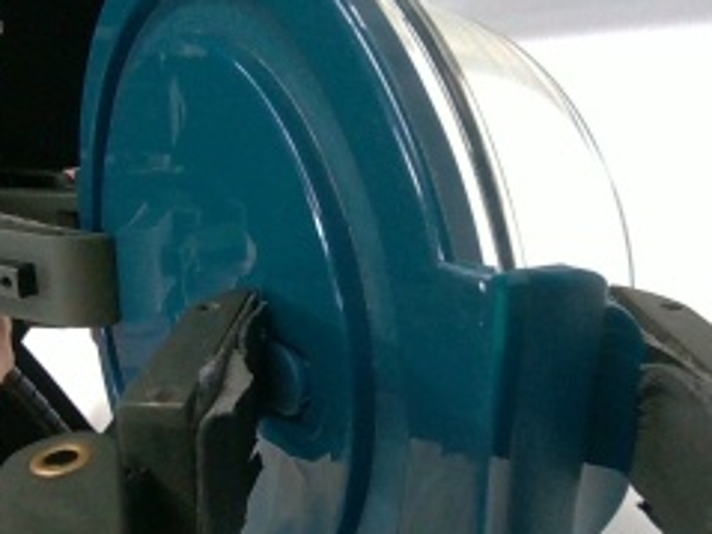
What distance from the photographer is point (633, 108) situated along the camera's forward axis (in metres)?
0.226

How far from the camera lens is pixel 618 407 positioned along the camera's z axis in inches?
3.13

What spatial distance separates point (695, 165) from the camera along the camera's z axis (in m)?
0.199

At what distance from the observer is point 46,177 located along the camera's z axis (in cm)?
24.1

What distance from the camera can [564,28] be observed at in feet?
0.886

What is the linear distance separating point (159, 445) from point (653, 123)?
206 mm

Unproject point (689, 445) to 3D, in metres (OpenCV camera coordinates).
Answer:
(0.036, 0.020, 0.068)

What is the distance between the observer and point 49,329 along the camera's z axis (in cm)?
47.0

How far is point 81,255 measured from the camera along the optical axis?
0.164 m

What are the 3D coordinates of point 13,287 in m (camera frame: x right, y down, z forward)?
(-0.084, 0.005, 0.160)

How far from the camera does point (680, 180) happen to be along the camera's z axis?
0.200 m

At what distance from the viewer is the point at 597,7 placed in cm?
26.2

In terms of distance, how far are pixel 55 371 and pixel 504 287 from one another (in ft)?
1.407

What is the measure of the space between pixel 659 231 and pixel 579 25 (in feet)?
0.361

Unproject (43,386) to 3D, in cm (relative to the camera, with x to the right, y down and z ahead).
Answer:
(-20.8, 8.0, 43.4)

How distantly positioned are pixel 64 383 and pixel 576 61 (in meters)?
0.351
